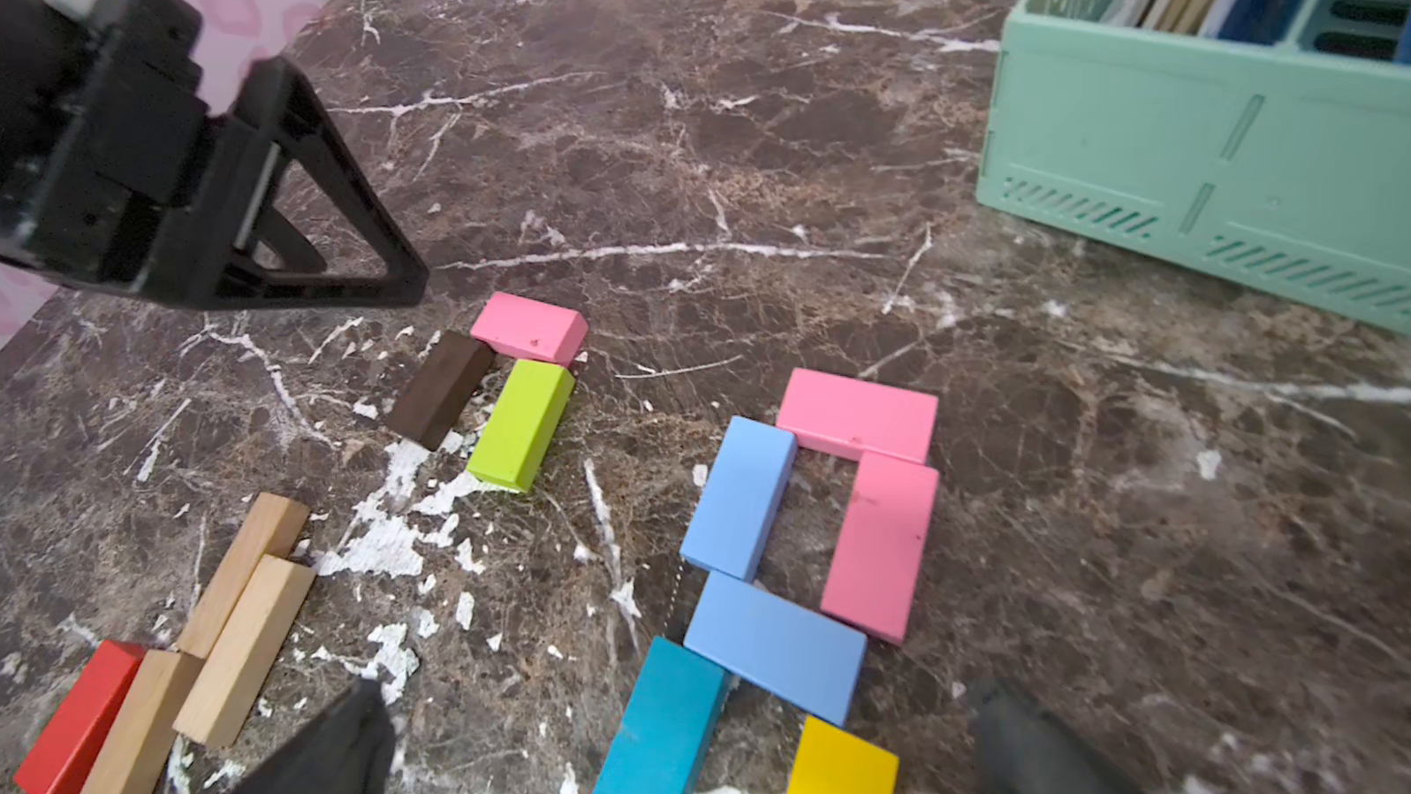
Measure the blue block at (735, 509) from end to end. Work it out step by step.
Real size ≈ 6.0 cm
Opposite edges: (714, 570), (766, 424)
Size in pixels = sqrt((766 - 714)^2 + (570 - 424)^2) = 155 px
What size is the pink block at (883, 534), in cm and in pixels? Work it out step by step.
Real size ≈ 6.1 cm
Opposite edges: (860, 629), (902, 460)
Size in pixels = sqrt((902 - 860)^2 + (629 - 460)^2) = 174 px
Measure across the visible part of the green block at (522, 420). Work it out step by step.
Real size ≈ 6.1 cm
Opposite edges: (496, 483), (547, 363)
Size in pixels = sqrt((547 - 496)^2 + (483 - 363)^2) = 130 px
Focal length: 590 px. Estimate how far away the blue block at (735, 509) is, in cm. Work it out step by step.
Distance from the camera = focal length * real size / size in pixels = 590 * 6.0 / 155 = 22.8 cm
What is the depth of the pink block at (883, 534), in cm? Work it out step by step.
Distance from the camera = focal length * real size / size in pixels = 590 * 6.1 / 174 = 20.7 cm
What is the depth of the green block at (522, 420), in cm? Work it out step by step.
Distance from the camera = focal length * real size / size in pixels = 590 * 6.1 / 130 = 27.7 cm
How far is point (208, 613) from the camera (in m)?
0.291
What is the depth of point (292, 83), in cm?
16.0
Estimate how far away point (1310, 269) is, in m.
0.219
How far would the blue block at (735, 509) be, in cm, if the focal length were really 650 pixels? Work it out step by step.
Distance from the camera = focal length * real size / size in pixels = 650 * 6.0 / 155 = 25.2 cm
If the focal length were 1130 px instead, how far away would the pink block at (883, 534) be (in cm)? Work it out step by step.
Distance from the camera = focal length * real size / size in pixels = 1130 * 6.1 / 174 = 39.6 cm
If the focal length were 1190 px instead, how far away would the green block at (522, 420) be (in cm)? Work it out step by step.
Distance from the camera = focal length * real size / size in pixels = 1190 * 6.1 / 130 = 55.8 cm
